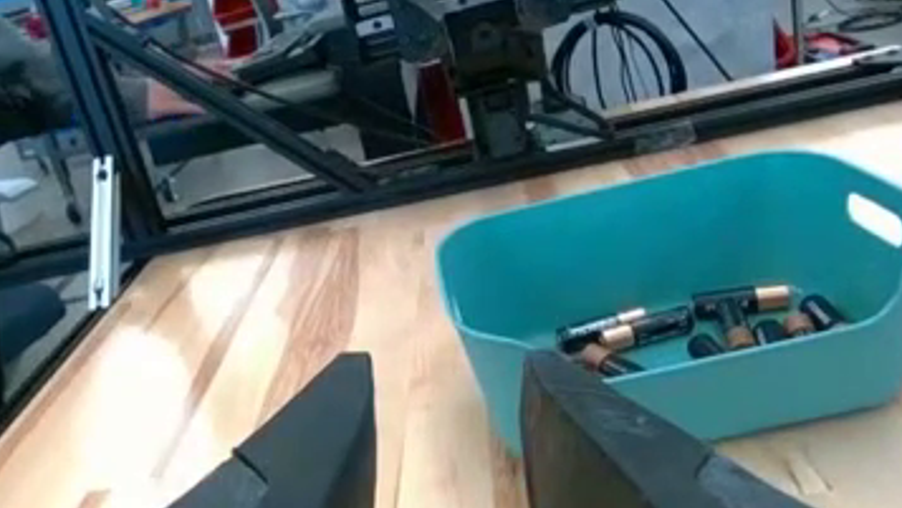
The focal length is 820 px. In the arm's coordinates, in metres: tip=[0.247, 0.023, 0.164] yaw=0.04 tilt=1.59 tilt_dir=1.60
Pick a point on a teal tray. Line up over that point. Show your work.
Teal tray: at (784, 216)
Spot straight below the gripper: below the picture
Offset right in the picture ≈ 0.185 m
Offset up in the picture ≈ 0.318 m
Picture right, in the arm's axes = (cos(yaw), sin(yaw)) = (cos(0.04), sin(0.04)) = (0.999, 0.040)
Picture up, in the arm's axes = (-sin(yaw), cos(yaw)) = (-0.040, 0.999)
Move = offset right × picture right + offset up × picture up = 0.185 × (0.999, 0.040) + 0.318 × (-0.040, 0.999) = (0.172, 0.325) m
New position = tip + move = (0.247, 0.023) + (0.172, 0.325) = (0.419, 0.348) m
Length of the move = √(0.172² + 0.325²) = 0.368 m
Lined up to begin with (within 0.02 m)? 0.368 ≥ 0.02, so no
